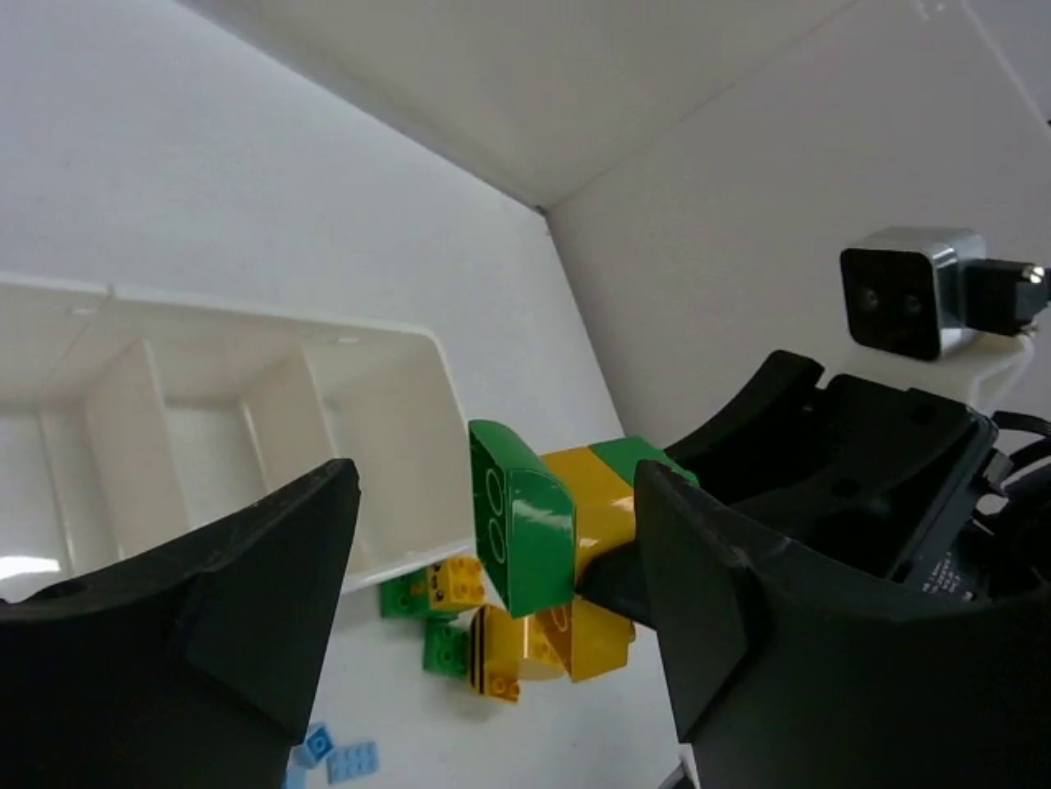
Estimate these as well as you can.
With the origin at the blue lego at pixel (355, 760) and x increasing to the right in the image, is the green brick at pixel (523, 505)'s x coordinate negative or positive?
positive
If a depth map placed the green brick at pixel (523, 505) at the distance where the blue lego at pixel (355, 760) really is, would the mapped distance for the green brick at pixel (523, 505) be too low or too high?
too high
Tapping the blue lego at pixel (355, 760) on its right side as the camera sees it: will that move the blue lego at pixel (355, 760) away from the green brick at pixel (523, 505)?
yes
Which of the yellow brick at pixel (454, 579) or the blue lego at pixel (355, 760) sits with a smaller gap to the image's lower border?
the blue lego
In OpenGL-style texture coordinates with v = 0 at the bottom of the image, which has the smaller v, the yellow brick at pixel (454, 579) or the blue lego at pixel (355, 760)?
the blue lego
